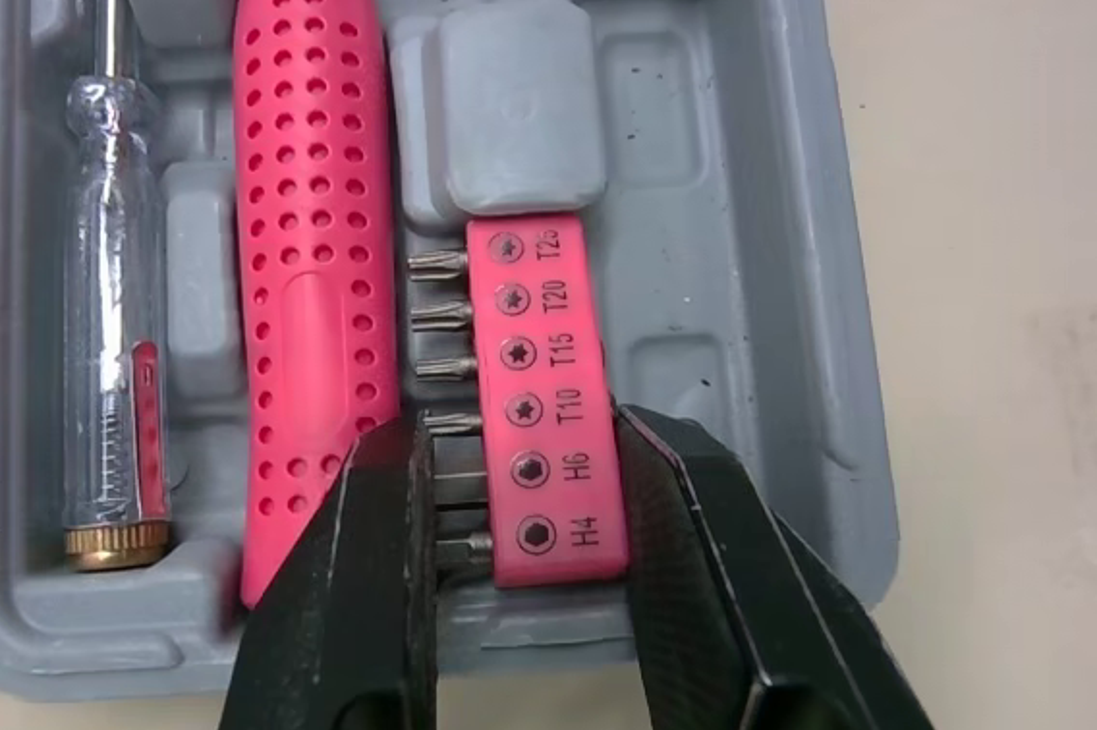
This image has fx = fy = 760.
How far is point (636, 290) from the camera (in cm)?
10.7
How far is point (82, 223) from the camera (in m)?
0.106
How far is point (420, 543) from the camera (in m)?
0.073
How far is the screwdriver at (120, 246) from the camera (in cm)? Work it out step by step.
True size ≈ 1.3 cm
Edge pixels: (64, 248), (162, 245)
Size in the image = √((162 − 64)² + (248 − 245)²) = 98 px
Depth = focal length × true size ÷ size in the image = 760 × 1.3 ÷ 98 = 10.1 cm
